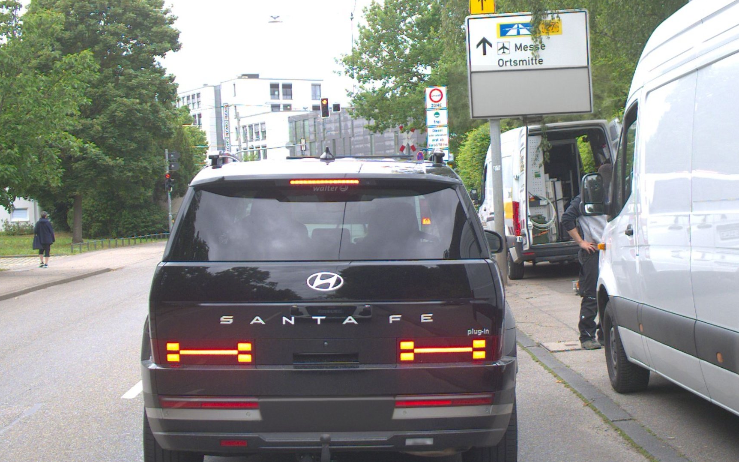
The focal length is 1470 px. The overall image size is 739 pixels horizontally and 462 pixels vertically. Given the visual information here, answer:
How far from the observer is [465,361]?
6711 mm

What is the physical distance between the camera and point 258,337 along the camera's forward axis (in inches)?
264

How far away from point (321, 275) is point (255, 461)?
97cm

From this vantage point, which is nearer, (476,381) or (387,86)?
(476,381)

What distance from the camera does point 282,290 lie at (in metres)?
6.73

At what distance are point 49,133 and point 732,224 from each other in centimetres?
3176

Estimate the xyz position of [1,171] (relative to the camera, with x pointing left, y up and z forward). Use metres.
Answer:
(9.17, 1.47, 36.61)

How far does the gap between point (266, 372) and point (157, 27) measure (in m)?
57.6

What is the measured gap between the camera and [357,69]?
63.9m

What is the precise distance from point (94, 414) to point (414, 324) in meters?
4.44

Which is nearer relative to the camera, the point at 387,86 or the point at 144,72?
the point at 144,72

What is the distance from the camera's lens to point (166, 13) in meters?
60.5

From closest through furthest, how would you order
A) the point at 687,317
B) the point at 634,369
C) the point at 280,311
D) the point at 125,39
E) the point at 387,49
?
the point at 280,311
the point at 687,317
the point at 634,369
the point at 125,39
the point at 387,49

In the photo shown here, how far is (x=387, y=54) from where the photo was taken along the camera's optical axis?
209 ft

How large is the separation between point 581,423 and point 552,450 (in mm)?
1064

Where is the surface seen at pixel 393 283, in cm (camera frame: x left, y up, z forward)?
(-11, -23, 667)

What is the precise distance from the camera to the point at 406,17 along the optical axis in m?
62.6

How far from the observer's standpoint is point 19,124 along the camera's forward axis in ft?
121

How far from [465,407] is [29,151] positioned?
1215 inches

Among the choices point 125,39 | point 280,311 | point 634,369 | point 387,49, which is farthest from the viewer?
point 387,49

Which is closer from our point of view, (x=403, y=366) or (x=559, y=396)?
(x=403, y=366)

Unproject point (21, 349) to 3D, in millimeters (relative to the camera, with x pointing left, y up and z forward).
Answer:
(3800, -1285, 16069)

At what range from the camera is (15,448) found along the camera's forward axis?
9052mm
